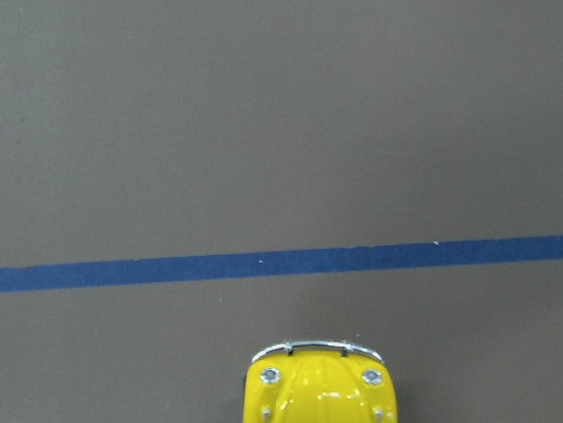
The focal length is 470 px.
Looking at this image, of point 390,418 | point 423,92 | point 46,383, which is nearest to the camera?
point 390,418

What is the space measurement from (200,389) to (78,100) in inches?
5.20

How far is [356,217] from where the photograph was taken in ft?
0.66

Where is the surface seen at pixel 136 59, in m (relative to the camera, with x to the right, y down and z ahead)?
(-0.063, -0.066, 0.208)

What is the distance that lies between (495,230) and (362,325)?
6.9cm

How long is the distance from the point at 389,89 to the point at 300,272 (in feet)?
0.29

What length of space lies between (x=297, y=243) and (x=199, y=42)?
98 mm

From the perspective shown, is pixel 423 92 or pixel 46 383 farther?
pixel 423 92

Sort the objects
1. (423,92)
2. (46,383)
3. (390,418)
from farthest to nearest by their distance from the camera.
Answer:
1. (423,92)
2. (46,383)
3. (390,418)

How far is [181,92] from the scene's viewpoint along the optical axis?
0.677 ft

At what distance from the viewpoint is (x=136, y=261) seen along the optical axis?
0.19 m

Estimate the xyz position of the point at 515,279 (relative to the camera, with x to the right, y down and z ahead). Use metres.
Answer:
(0.098, 0.029, 0.197)

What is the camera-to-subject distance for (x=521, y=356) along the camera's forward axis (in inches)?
7.55

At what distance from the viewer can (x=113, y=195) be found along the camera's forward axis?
0.20 meters

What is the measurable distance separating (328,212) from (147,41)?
0.11 metres

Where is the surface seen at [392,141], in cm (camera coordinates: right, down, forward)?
(4.8, -3.0, 20.5)

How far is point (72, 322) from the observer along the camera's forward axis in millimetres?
190

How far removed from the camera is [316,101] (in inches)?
8.16

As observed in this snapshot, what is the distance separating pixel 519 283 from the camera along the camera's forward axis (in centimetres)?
19.7

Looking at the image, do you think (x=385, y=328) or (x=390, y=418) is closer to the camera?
(x=390, y=418)

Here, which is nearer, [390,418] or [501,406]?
[390,418]

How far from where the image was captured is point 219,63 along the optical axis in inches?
8.23

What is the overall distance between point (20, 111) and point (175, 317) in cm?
11.0
